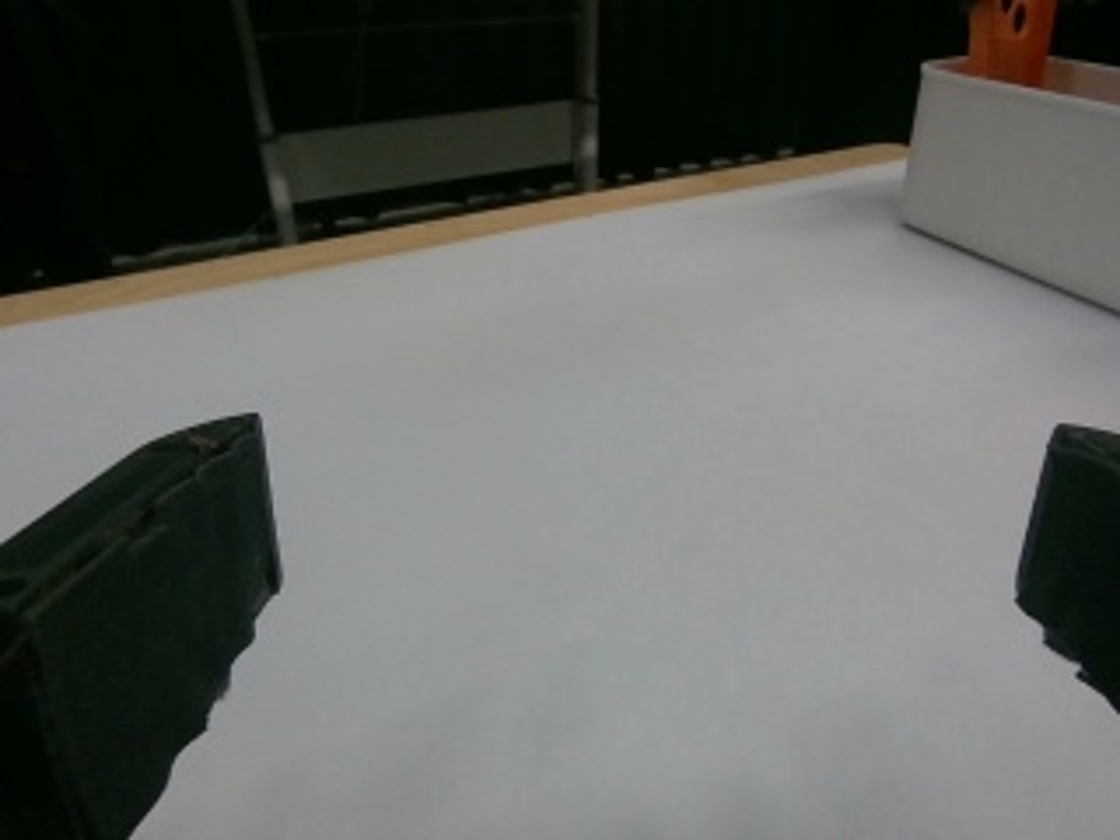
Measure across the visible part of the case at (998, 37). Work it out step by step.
Physical size ≈ 4.0 cm
Edge pixels: (971, 34), (1047, 44)
Apparent size = √((1047 − 971)² + (44 − 34)²) = 77 px
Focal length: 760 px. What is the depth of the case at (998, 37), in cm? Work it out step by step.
Distance from the camera = focal length × physical size ÷ apparent size = 760 × 4.0 ÷ 77 = 39.5 cm
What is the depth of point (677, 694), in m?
0.201
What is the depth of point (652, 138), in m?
2.507
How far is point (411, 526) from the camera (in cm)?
25.3
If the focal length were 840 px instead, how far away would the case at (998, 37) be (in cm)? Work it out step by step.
Distance from the camera = focal length × physical size ÷ apparent size = 840 × 4.0 ÷ 77 = 43.6 cm
